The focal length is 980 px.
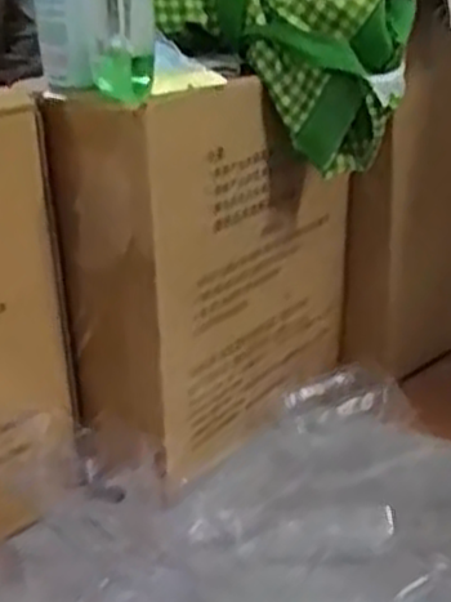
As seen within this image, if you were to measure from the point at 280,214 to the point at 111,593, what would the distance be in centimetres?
31.8

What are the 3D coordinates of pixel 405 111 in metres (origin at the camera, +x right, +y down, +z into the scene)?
(0.149, -0.155, 0.815)

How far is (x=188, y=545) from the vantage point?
0.603 metres

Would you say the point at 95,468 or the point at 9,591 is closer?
the point at 9,591

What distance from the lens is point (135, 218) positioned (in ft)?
2.010

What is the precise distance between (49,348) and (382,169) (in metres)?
0.343

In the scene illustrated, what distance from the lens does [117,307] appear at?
65.0 centimetres

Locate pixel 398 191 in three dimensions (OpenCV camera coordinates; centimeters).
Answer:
(15.1, -9.5, 85.3)

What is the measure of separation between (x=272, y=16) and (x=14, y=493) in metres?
0.366

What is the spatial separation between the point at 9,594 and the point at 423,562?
0.822 ft

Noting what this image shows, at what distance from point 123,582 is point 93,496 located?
66mm

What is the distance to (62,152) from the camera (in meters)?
0.633

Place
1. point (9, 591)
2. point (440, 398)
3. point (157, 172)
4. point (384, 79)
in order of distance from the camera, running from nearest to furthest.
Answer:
point (9, 591) < point (157, 172) < point (384, 79) < point (440, 398)

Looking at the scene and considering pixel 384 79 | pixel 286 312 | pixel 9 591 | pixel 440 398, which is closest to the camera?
pixel 9 591

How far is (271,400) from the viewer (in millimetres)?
788

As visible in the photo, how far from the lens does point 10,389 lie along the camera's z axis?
0.632 metres

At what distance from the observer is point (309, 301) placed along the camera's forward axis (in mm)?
816

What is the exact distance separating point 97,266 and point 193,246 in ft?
0.209

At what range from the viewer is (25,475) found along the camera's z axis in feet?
2.145

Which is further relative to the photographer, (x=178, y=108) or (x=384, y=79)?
(x=384, y=79)

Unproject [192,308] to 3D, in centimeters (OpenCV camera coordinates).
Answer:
(-2.2, 0.6, 66.9)

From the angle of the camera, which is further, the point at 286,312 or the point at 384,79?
the point at 286,312

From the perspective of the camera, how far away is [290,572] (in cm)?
59.2
